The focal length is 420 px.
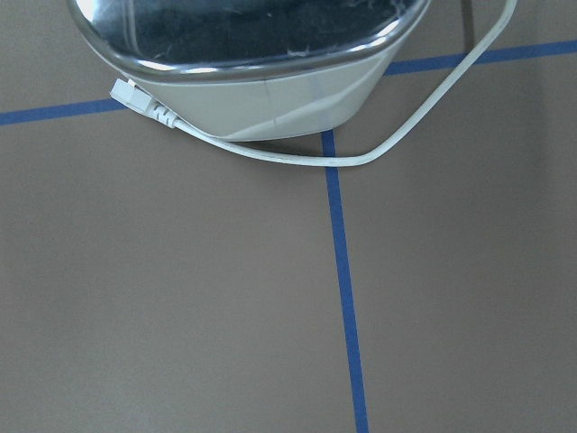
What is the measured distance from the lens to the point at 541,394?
13.79 inches

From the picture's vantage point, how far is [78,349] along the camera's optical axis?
14.21 inches

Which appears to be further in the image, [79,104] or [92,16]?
[79,104]

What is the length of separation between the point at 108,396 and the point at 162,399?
47mm

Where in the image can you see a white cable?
(272, 158)

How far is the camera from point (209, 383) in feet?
1.176

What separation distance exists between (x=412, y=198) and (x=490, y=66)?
12.6cm

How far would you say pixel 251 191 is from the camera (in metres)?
0.353

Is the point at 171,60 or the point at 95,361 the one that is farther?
the point at 95,361

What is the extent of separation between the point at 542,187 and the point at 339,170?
0.551ft

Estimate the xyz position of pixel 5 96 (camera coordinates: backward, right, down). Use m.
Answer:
(-0.357, -0.242, -0.104)

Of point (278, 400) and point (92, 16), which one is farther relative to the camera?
point (278, 400)

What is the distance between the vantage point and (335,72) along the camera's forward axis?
0.582 ft

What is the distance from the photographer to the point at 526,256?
1.140 ft

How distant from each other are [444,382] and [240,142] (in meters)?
0.265

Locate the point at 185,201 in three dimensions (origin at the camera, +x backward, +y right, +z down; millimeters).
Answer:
(-355, -88, -14)

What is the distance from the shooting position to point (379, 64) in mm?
192

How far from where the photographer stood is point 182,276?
0.357 metres
